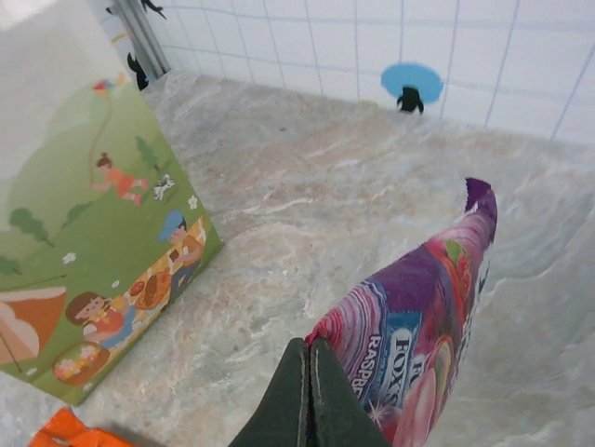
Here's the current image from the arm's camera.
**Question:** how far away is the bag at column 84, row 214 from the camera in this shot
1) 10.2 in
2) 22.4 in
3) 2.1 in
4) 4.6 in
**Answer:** 1

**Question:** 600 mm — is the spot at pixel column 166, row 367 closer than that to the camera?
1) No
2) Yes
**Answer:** 2

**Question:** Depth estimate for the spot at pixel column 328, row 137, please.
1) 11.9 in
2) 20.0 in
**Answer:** 2

